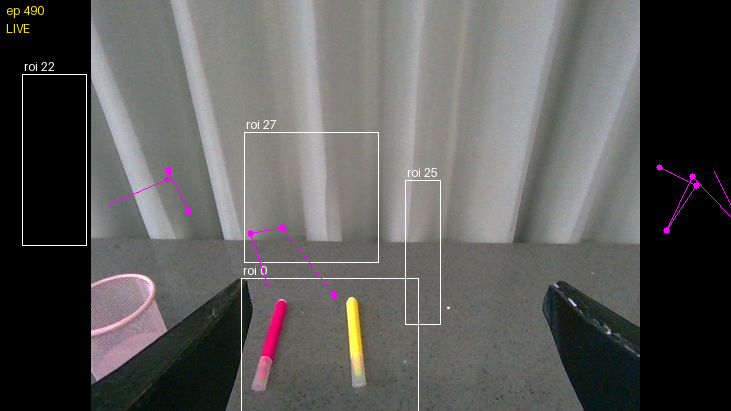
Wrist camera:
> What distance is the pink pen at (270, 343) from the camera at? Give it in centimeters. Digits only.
43.1
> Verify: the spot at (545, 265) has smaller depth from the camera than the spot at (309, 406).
No.
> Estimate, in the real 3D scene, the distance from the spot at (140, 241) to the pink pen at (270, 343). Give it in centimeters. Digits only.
38.5
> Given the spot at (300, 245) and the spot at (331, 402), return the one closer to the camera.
spot at (331, 402)
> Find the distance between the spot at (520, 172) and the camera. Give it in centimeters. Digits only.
57.1
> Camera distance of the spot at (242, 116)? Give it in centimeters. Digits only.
55.7
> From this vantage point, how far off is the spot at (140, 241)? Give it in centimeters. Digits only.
65.0
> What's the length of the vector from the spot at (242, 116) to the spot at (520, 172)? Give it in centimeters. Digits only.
44.6
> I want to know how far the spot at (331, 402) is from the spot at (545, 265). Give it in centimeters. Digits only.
40.7
